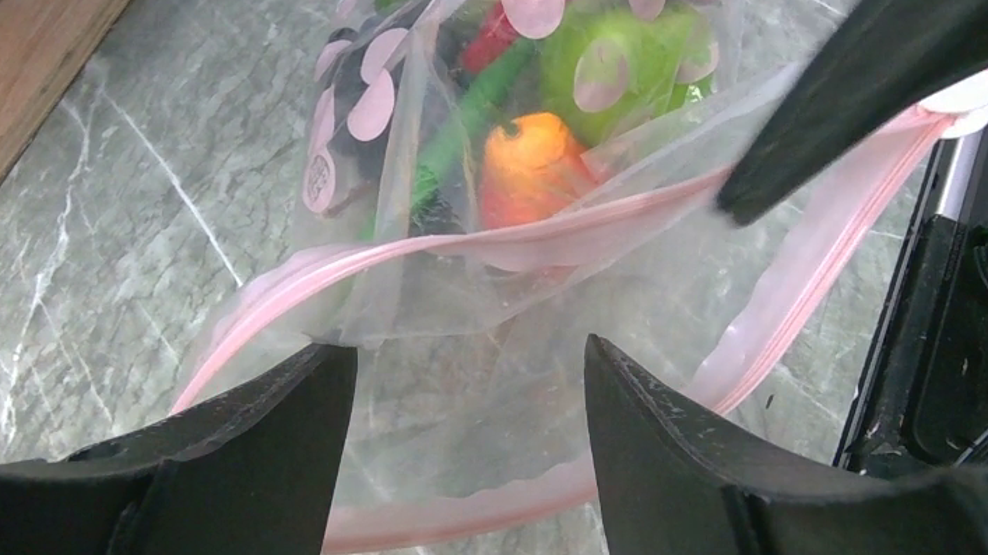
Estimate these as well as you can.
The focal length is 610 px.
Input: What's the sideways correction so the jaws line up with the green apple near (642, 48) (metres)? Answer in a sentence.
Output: To line the gripper up with the green apple near (642, 48), it needs to move 0.063 m right.
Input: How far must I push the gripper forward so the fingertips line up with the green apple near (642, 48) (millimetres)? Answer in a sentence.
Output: The remaining forward travel before the fingers are even with the green apple near (642, 48) is 139 mm.
